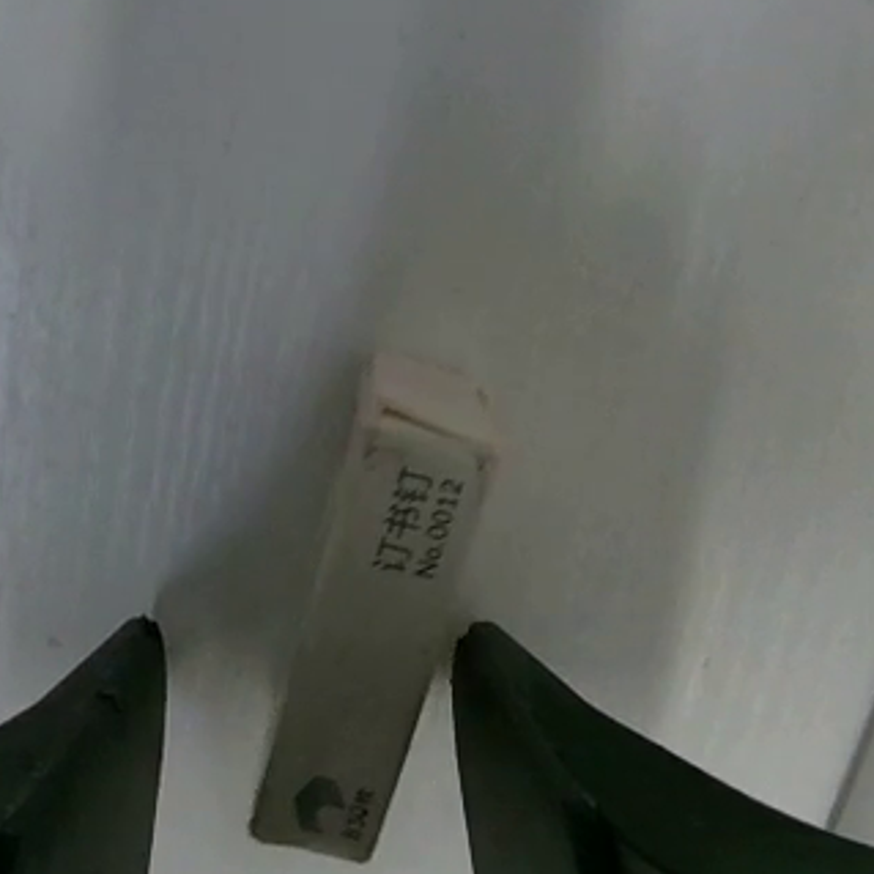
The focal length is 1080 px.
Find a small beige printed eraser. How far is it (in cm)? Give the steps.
Position in the image: (376, 650)
Endpoints: (322, 854), (443, 370)
Size in the image = sqrt((443 - 322)**2 + (854 - 370)**2) = 499 px
Real size ~ 6.1 cm
Distance = focal length * real size / size in the image = 1080 * 6.1 / 499 = 13.2 cm
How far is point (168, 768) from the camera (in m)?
0.156
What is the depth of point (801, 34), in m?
0.120
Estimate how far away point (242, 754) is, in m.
0.154
